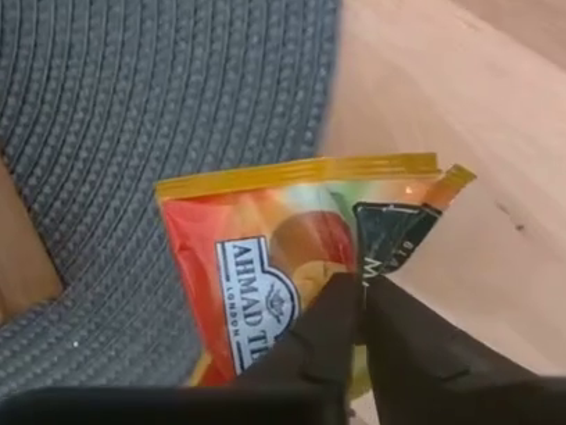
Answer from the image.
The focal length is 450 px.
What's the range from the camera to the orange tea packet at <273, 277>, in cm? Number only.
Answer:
10.6
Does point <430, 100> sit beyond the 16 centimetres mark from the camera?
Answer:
no
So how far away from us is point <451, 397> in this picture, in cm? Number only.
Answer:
5.6
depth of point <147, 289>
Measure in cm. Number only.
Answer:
14.7
